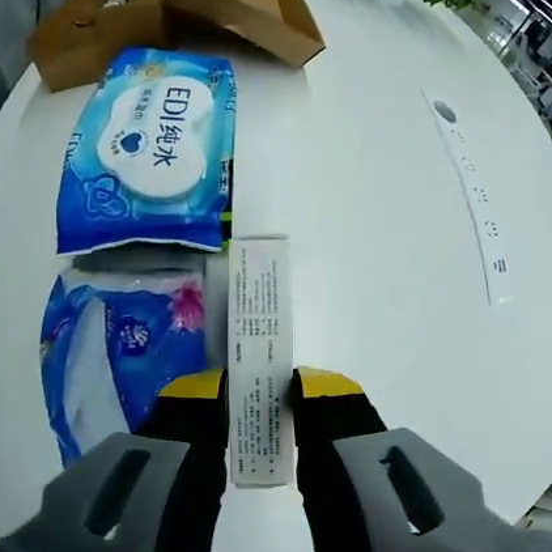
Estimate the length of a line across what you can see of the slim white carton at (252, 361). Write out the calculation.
Physical size ≈ 2.7 cm
Opposite edges: (227, 362), (292, 361)
Size in pixels = sqrt((292 - 227)^2 + (362 - 361)^2) = 65 px
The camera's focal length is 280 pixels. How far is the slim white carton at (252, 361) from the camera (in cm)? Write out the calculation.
Depth = focal length * physical size / size in pixels = 280 * 2.7 / 65 = 11.6 cm
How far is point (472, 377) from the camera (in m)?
0.176
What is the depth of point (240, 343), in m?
0.114
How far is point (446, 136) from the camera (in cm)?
25.9
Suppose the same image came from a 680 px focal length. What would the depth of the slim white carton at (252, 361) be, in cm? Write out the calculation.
Depth = focal length * physical size / size in pixels = 680 * 2.7 / 65 = 28.2 cm
